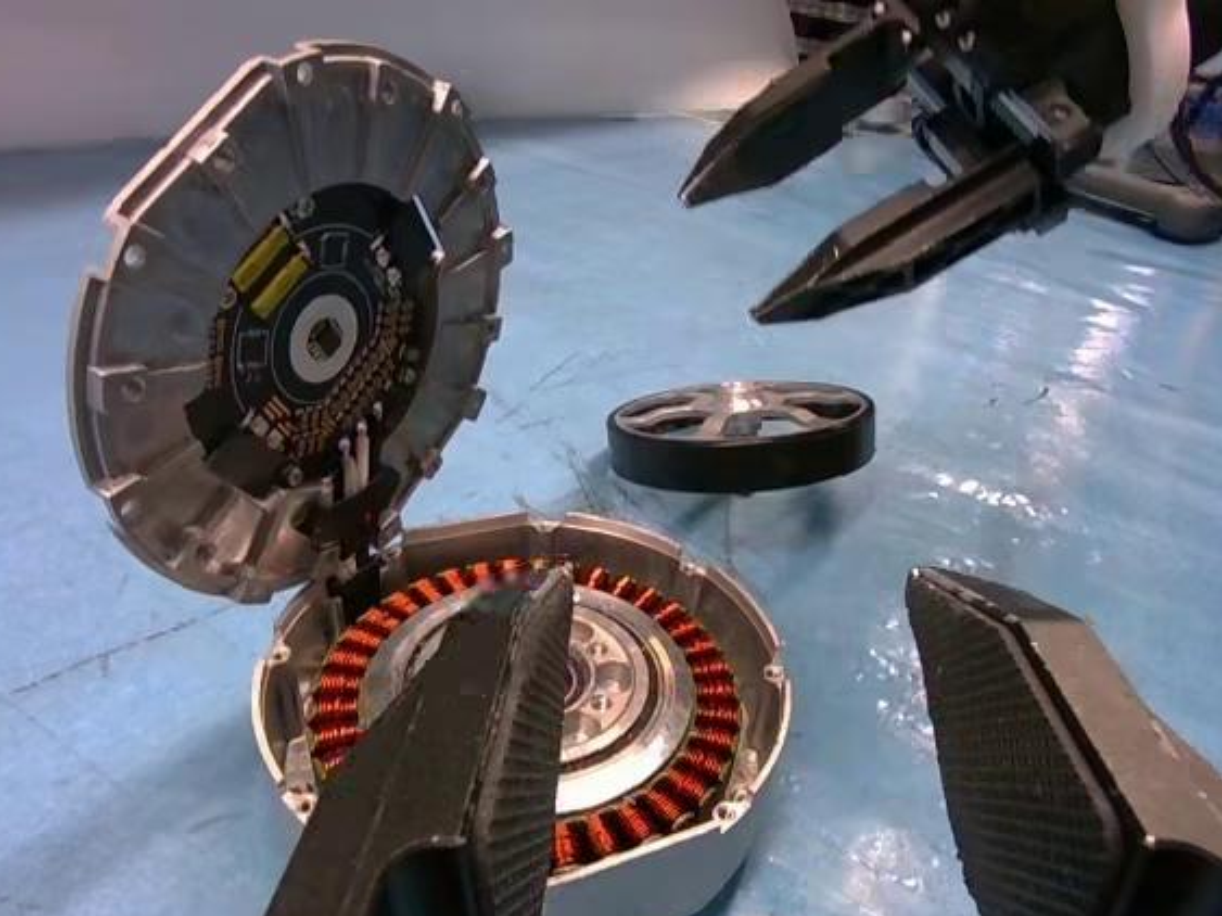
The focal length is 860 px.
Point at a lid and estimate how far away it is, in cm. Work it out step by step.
Pixel: (285, 331)
Edge pixels: (118, 534), (460, 100)
Size in the image = √((460 − 118)² + (534 − 100)²) = 553 px
Real size ≈ 8.8 cm
Distance = focal length × real size / size in the image = 860 × 8.8 / 553 = 13.7 cm
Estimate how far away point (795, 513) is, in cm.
27.4
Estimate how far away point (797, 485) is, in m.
0.24
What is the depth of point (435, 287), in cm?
16.5
